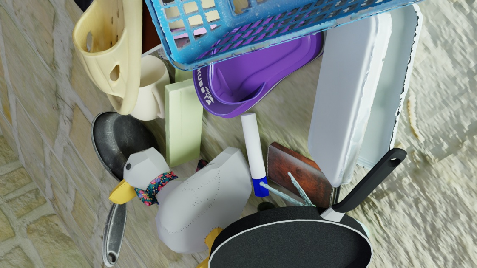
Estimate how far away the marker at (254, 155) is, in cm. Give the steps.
Opposite edges: (247, 113), (262, 197)
Real size parallel to the image plane ≈ 13.5 cm
Size in pixels = √((262 − 247)² + (197 − 113)²) = 85 px
Focal length ≈ 390 px
Depth = focal length × real size / size in pixels = 390 × 13.5 / 85 = 61.9 cm
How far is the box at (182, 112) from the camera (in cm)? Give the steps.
Opposite edges: (179, 69), (179, 165)
Real size parallel to the image plane ≈ 17.5 cm
Size in pixels = 165 − 69 = 96 px
Depth = focal length × real size / size in pixels = 390 × 17.5 / 96 = 71.1 cm
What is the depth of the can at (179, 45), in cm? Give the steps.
Opposite edges: (162, 58), (187, 37)
Real size parallel to the image plane ≈ 5.5 cm
Size in pixels = √((187 − 162)² + (58 − 37)²) = 33 px
Depth = focal length × real size / size in pixels = 390 × 5.5 / 33 = 65.0 cm
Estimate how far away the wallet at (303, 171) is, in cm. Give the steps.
Opposite edges: (266, 156), (338, 196)
Real size parallel to the image plane ≈ 12.2 cm
Size in pixels = √((338 − 266)² + (196 − 156)²) = 82 px
Depth = focal length × real size / size in pixels = 390 × 12.2 / 82 = 58.0 cm
